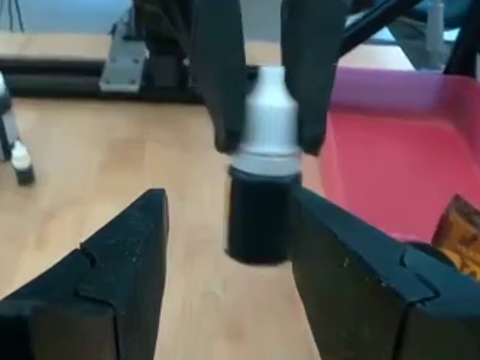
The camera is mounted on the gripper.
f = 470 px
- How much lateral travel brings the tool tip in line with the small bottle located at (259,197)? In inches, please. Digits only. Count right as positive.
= 0.3
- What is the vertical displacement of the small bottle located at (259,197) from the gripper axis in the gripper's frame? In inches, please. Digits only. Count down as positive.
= -0.1
